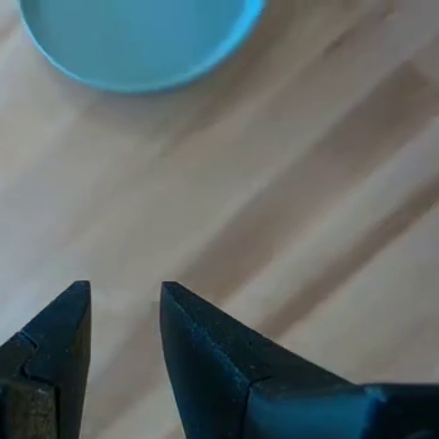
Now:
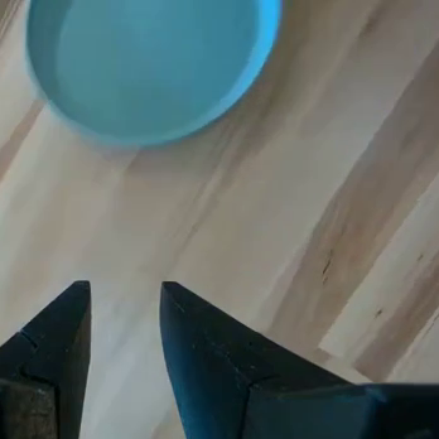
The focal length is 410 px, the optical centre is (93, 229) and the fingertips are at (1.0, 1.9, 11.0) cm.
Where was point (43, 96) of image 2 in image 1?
[19, 17]
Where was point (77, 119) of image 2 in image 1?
[47, 49]
